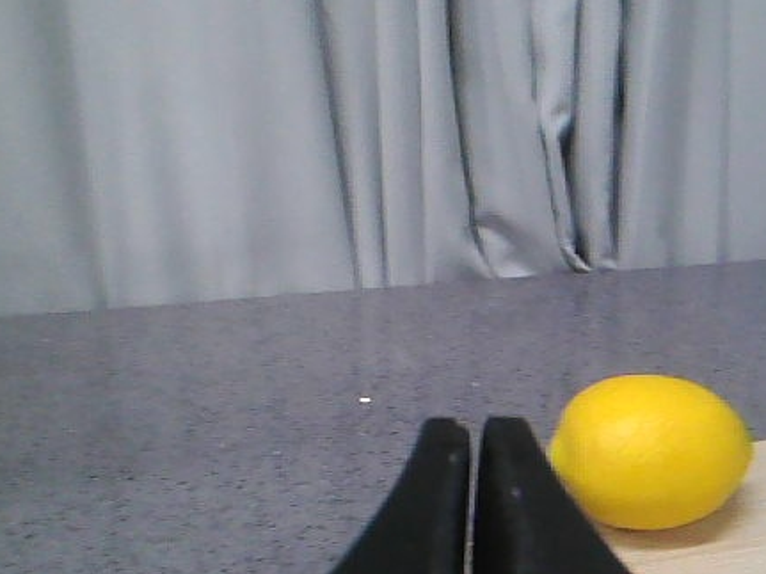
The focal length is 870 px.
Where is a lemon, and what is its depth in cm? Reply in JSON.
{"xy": [651, 450], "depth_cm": 35.6}
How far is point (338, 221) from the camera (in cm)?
72.1
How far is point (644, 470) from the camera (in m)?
0.355
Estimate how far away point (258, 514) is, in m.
0.424
